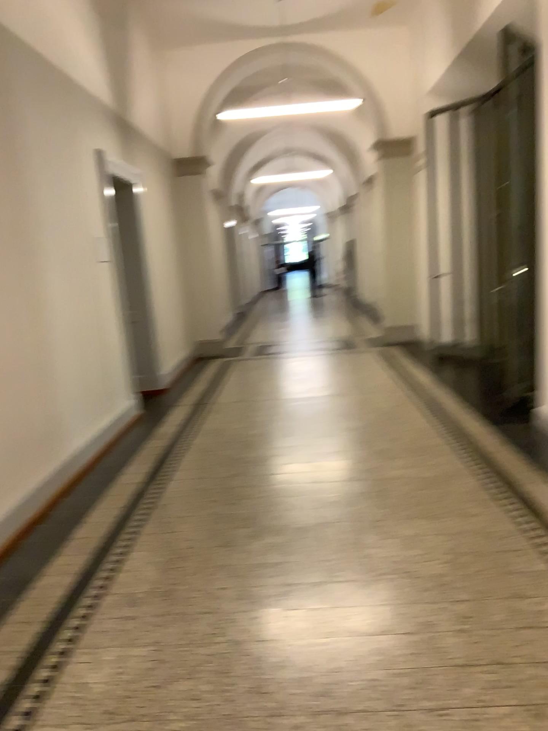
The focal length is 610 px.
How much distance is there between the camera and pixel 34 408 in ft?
12.5

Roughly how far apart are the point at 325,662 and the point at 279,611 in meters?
0.36

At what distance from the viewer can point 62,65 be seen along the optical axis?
4.74 m

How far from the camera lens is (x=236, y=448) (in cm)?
472

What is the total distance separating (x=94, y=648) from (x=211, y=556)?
0.77 meters

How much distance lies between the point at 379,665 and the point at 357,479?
5.91ft

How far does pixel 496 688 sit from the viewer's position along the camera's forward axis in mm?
1994

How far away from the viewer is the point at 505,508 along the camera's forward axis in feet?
11.0

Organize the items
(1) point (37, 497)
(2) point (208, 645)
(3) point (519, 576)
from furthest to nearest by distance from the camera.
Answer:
(1) point (37, 497) → (3) point (519, 576) → (2) point (208, 645)

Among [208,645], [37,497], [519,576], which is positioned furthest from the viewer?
[37,497]

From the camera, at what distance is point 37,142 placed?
13.6ft

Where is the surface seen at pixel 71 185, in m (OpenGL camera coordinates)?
(-1.56, 1.36, -4.66)

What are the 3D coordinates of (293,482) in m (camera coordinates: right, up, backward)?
(0.12, -0.77, -3.94)

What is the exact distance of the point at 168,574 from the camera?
9.48 ft

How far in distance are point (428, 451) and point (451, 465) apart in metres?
0.32

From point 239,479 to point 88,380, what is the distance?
1531 millimetres

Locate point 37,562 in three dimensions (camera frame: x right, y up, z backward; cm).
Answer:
(-123, -103, -314)

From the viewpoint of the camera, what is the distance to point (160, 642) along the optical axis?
237cm

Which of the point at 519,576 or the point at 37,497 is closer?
the point at 519,576

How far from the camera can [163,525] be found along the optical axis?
135 inches

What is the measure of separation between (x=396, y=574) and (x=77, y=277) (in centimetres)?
321

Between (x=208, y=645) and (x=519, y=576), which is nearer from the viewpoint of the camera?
(x=208, y=645)
